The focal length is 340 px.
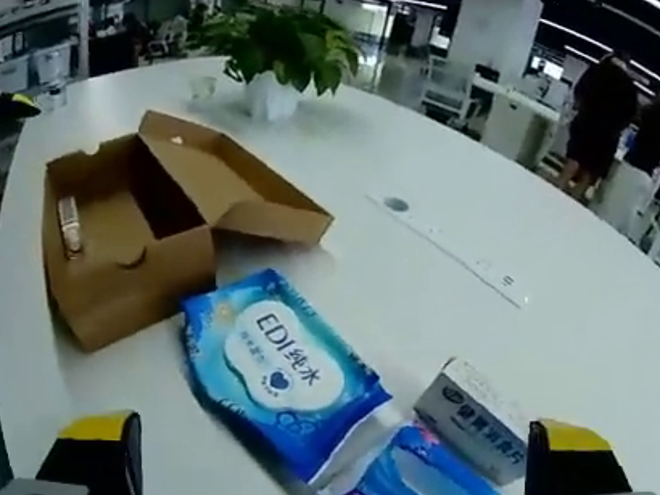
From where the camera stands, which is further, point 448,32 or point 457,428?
point 448,32

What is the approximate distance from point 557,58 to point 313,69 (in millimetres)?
6050

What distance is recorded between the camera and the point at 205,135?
53.1cm

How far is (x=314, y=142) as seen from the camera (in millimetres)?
706

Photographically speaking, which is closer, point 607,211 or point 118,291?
point 118,291

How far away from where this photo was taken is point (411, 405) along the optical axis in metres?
0.274

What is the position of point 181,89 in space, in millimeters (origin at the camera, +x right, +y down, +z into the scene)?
(-505, -544, 988)

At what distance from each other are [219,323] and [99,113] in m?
0.882

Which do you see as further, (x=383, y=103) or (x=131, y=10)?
(x=131, y=10)

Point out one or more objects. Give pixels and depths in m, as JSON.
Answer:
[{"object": "small white carton", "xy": [480, 421], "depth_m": 0.217}]

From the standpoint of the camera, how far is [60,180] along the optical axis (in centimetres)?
37.7

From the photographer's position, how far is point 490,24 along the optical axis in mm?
3983

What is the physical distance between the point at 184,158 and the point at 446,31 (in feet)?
19.175

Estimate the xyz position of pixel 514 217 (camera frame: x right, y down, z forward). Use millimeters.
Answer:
(364, -62, 601)

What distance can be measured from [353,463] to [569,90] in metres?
5.747

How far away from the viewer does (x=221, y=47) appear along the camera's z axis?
0.666 m

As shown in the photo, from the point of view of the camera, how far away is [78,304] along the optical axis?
8.73 inches

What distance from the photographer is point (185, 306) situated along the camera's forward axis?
0.266 metres
